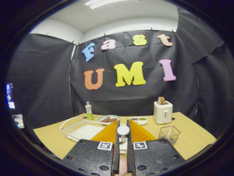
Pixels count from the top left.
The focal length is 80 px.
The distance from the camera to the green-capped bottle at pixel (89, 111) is 27.2 inches.
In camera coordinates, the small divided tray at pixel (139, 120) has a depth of 22.9 inches.
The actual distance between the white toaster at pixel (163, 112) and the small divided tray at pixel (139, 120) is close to 8.9 inches.
